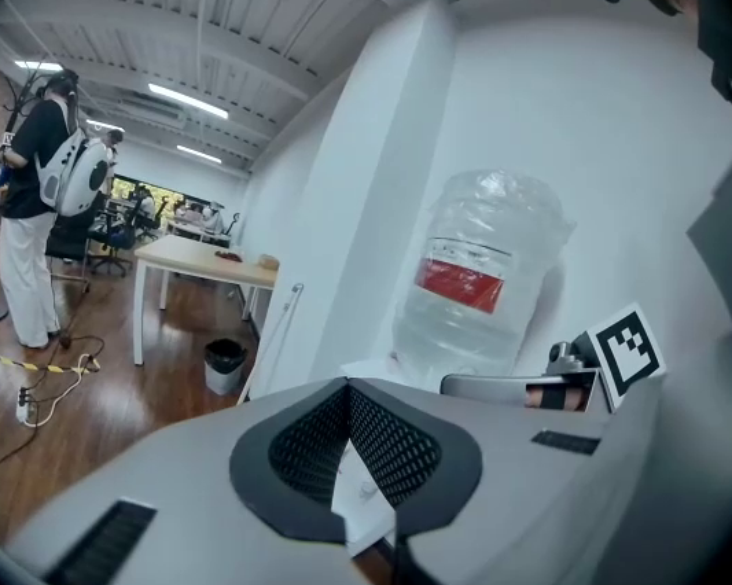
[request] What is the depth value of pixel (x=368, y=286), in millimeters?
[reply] approximately 669 millimeters
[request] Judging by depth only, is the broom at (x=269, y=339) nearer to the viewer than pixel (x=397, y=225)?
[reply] nope
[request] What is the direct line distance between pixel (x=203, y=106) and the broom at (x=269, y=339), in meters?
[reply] approximately 3.086 meters
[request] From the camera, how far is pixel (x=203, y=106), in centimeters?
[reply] approximately 156.9 centimeters
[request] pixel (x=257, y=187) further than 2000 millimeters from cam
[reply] yep
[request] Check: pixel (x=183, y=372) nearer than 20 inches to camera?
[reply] nope
